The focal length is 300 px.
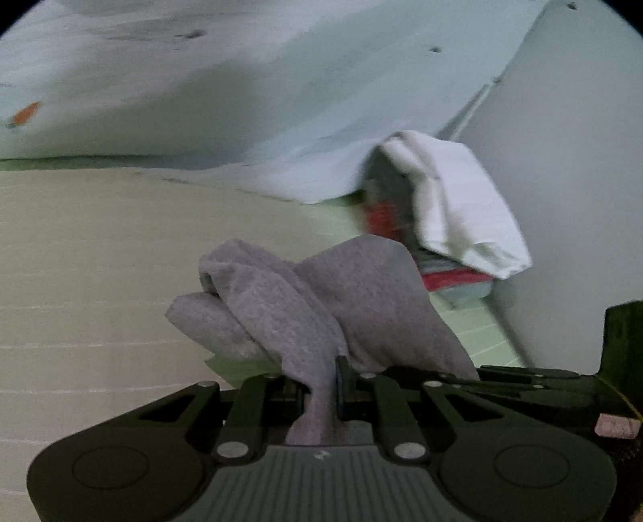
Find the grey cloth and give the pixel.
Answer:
(322, 297)

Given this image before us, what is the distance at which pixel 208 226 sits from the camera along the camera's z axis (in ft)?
1.27

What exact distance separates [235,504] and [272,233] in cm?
42.2

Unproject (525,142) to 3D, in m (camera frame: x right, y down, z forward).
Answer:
(0.448, -0.342, 0.530)

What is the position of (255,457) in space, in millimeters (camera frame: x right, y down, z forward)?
(-17, 37, 59)

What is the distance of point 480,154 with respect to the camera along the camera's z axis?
0.64m

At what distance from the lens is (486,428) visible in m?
0.06

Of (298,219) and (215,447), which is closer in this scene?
(215,447)

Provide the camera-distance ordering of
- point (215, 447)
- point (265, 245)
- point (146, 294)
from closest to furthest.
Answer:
1. point (215, 447)
2. point (146, 294)
3. point (265, 245)

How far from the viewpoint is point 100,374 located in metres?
0.20

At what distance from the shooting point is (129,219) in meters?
0.33

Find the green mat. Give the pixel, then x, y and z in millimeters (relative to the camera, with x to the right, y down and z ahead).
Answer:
(80,249), at (-295, -48, 263)

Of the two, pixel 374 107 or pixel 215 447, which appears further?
pixel 374 107

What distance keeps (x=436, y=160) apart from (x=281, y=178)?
0.30 meters

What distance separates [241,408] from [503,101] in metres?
0.82

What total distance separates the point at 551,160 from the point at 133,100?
0.82 metres

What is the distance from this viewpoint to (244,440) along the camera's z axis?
0.210 feet

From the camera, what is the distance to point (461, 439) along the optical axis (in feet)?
0.20

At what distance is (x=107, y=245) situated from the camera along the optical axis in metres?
0.29
